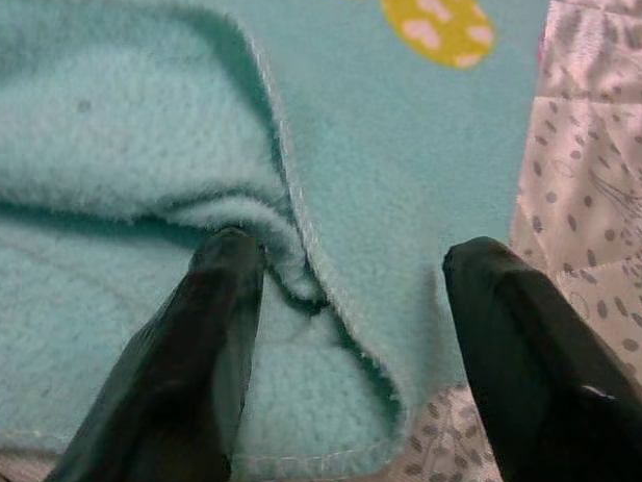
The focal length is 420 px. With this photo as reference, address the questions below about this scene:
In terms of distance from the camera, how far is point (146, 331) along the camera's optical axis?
0.067m

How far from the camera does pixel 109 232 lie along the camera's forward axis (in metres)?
0.097

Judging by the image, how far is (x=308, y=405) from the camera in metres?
0.087

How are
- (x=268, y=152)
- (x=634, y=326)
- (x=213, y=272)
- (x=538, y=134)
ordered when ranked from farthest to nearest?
1. (x=538, y=134)
2. (x=634, y=326)
3. (x=268, y=152)
4. (x=213, y=272)

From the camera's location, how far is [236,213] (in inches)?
3.82

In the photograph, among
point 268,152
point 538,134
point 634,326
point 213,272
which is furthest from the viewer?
point 538,134

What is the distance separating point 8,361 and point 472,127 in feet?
0.564

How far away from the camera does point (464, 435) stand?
119 millimetres

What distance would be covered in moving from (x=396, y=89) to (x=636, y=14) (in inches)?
11.58

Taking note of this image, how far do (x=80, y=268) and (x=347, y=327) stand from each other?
0.200 feet

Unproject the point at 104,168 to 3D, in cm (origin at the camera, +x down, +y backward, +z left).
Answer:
(-1.6, -9.3, 4.7)

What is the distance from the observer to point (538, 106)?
0.218m

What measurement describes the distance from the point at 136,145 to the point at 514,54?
206 mm

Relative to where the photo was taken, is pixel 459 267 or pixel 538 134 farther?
pixel 538 134

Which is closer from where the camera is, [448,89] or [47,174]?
[47,174]

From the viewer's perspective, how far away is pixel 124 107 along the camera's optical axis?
10.0cm

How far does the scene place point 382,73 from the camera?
6.73 inches

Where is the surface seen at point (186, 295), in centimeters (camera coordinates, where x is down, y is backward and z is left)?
(0.9, -7.1, 2.2)

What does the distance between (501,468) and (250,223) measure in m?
0.069

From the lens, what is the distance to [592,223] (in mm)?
195

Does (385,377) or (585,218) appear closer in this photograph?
(385,377)

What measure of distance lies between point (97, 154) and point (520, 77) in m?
0.202

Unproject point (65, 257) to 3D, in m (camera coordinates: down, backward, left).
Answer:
(0.004, -0.093, 0.056)
